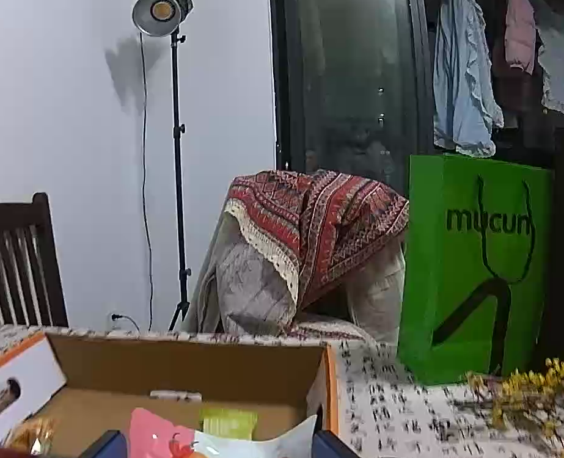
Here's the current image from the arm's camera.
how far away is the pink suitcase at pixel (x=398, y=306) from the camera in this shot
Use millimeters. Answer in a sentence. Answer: The camera can't see the pink suitcase from here.
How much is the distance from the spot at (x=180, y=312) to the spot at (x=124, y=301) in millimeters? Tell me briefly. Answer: ~233 mm
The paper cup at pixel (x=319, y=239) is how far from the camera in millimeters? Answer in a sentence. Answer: I don't see any paper cup in this image.
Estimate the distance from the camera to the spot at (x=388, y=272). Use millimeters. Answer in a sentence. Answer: That's 1205 mm.
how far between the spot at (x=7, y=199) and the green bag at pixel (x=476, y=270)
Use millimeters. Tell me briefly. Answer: Looks like 1095 mm.
